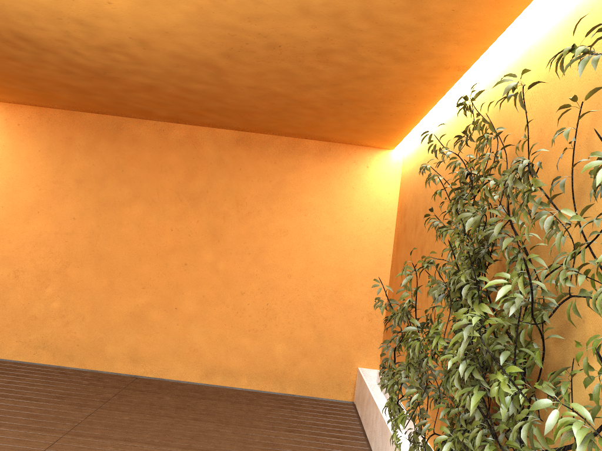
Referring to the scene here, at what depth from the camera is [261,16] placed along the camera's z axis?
9.98 feet

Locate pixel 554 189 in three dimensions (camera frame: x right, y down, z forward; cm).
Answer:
(113, -16, 232)

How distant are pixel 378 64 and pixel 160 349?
419 centimetres

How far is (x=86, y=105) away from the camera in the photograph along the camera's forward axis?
19.2ft

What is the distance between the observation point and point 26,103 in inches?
240

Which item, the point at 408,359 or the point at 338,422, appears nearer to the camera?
the point at 408,359

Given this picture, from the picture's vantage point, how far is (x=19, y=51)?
4231 mm

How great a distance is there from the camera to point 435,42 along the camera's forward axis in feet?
10.2

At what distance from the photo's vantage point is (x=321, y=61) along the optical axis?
3653mm

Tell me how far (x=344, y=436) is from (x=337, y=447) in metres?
0.32

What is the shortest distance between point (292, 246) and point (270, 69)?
8.67 feet

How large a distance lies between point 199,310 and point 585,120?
4842 mm

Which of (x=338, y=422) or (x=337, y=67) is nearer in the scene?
(x=337, y=67)

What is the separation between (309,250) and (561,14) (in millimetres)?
4062

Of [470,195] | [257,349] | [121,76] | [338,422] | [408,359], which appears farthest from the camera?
[257,349]

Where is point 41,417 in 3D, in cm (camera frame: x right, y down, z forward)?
(-218, 162, 439)

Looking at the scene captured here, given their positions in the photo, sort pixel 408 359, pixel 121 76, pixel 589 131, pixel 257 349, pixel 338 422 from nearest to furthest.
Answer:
1. pixel 589 131
2. pixel 408 359
3. pixel 121 76
4. pixel 338 422
5. pixel 257 349

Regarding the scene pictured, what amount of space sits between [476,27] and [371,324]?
13.0 ft

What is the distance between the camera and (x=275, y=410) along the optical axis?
17.5ft

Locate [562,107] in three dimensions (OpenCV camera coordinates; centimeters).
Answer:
(101, -46, 201)

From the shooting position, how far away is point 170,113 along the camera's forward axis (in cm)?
575

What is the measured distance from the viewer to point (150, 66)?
4202mm

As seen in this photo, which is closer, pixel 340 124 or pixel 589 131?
pixel 589 131
